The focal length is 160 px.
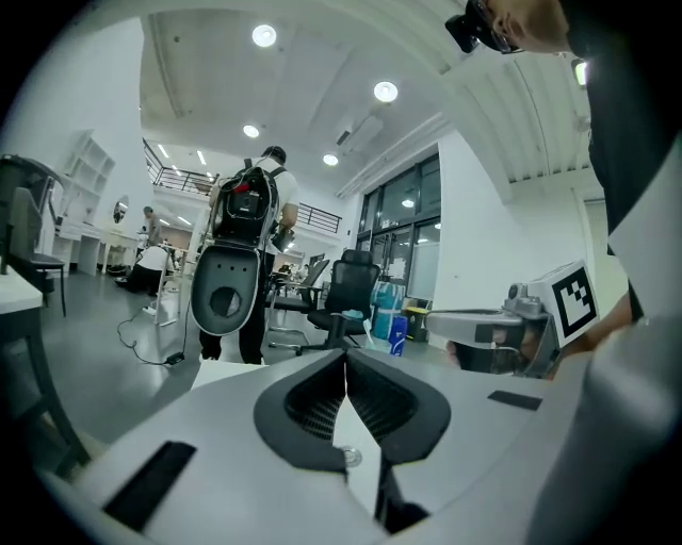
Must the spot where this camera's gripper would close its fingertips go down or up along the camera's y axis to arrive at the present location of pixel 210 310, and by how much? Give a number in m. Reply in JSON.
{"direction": "down", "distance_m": 0.129}

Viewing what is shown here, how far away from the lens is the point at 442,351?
1894mm

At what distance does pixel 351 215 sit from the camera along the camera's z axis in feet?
18.879

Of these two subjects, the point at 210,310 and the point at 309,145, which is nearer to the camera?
the point at 210,310

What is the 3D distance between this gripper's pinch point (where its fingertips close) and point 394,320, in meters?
0.419

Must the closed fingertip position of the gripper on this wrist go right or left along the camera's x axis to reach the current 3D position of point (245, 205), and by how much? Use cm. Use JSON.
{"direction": "left", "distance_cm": 50.5}

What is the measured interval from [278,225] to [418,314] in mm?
2306

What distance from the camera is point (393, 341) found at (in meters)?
0.463

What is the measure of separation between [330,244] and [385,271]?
2.658 metres

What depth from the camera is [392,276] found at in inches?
155.10

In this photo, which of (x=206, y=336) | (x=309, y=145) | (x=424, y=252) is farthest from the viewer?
(x=309, y=145)

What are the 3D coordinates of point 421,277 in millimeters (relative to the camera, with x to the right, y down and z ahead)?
(1718, 141, 3221)

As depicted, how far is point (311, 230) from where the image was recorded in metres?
5.685

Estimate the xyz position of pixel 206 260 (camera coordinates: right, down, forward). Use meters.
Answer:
(-0.649, -0.051, 0.640)

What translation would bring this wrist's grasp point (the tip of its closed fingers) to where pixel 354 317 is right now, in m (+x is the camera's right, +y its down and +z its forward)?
(0.107, 0.357, 1.250)

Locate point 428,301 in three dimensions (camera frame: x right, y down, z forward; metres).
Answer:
(1.660, 0.589, 2.788)

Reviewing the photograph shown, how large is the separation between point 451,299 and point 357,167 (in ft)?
16.865

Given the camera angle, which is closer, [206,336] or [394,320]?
[394,320]

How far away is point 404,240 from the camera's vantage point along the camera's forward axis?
12.546 feet

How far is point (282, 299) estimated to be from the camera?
1.632 metres

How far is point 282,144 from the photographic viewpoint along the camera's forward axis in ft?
14.407

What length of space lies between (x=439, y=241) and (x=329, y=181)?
15.568 ft

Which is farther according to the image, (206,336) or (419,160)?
(419,160)

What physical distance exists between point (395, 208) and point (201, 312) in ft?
15.704

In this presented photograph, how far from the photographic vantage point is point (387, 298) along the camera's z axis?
234.3cm

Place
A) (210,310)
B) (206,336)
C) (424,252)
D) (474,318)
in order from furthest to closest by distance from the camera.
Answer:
(424,252), (206,336), (210,310), (474,318)

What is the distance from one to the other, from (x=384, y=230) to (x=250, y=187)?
13.431ft
